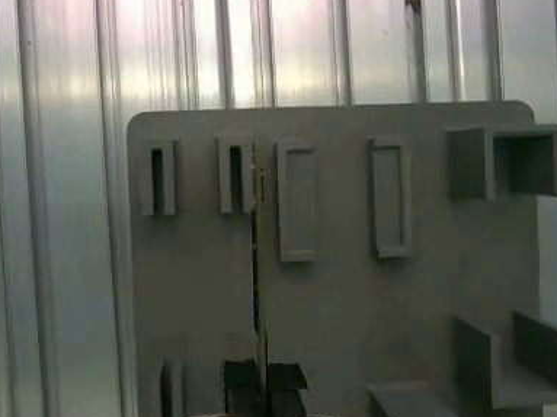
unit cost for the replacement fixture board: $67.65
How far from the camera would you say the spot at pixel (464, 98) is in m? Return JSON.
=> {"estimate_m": 0.305}
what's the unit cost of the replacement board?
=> $67.65 each
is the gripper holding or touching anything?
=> It looks like the dark tips at the bottom have a thin upright strip between them.
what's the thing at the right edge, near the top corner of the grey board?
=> It's a grey open box-shaped holder sticking out from the board.
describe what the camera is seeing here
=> A grey board with rounded corners and several raised slots and holders sits against a ribbed silver metal surface, with a thin upright strip and dark gripper-like tips in front of it.
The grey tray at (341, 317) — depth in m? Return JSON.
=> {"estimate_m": 0.297}
